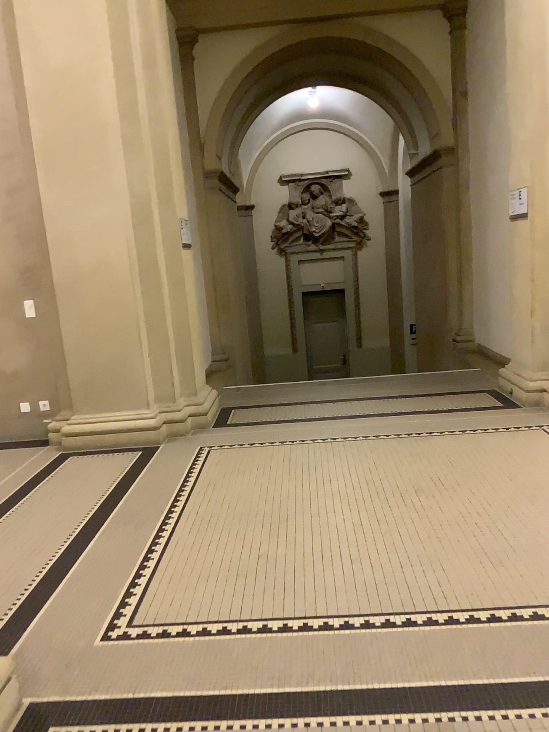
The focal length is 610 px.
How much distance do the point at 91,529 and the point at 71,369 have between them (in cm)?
186

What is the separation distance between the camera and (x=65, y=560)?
3070mm

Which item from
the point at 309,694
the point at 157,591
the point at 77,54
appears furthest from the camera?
the point at 77,54

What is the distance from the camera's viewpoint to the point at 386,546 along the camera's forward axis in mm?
2961

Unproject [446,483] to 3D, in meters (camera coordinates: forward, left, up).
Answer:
(3.66, -1.04, -0.75)

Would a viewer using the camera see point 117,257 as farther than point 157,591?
Yes

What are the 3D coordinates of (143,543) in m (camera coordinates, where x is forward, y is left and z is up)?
(3.19, 0.69, -0.97)

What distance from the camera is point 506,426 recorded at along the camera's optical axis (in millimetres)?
4625

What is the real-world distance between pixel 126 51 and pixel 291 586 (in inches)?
167

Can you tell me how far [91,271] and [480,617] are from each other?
3736 millimetres

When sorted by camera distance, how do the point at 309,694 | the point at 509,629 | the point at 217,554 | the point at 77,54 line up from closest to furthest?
the point at 309,694 → the point at 509,629 → the point at 217,554 → the point at 77,54

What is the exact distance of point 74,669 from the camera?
2.22 metres

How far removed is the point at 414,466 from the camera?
3998mm

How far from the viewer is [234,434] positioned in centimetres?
497

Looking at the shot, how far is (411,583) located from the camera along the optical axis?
8.60 feet

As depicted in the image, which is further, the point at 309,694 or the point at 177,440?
the point at 177,440

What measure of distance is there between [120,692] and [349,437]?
2910 mm

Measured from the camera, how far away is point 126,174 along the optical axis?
190 inches

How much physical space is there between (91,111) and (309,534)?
3.51 meters

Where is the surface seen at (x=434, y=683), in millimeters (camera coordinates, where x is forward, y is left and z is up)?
(2031, -540, -1088)

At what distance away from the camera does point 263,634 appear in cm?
236

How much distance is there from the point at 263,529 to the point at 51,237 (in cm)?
297
